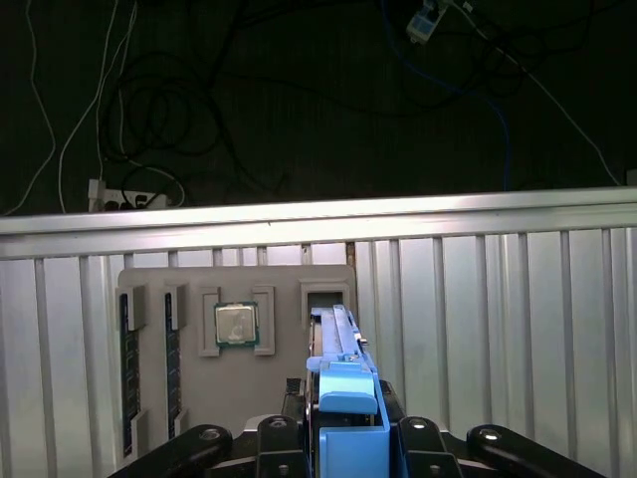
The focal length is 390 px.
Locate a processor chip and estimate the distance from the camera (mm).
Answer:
(236, 325), 334 mm

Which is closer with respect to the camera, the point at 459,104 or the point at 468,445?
the point at 468,445

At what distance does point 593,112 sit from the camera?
4.017 feet

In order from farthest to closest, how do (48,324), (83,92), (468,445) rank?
1. (83,92)
2. (48,324)
3. (468,445)

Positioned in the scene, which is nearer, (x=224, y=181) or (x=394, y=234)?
(x=394, y=234)

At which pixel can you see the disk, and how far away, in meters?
[343,382], 0.121 meters

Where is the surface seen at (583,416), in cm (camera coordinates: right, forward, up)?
(25.0, 36.7, -16.3)

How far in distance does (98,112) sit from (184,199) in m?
0.373

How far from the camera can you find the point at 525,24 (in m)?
1.205

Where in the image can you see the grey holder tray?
(290, 349)

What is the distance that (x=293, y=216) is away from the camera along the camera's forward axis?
1.165 ft

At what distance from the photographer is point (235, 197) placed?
3.905ft

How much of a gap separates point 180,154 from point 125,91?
0.254 meters

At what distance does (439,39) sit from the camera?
1.201m

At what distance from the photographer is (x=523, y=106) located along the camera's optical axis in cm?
121.6

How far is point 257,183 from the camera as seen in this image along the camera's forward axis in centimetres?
119.1

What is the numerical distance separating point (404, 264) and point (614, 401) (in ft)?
0.788

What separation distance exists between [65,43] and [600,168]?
1.698 meters

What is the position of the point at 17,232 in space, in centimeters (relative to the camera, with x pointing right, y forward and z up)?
(-26.9, 34.7, 1.1)

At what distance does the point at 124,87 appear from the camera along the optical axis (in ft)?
3.866
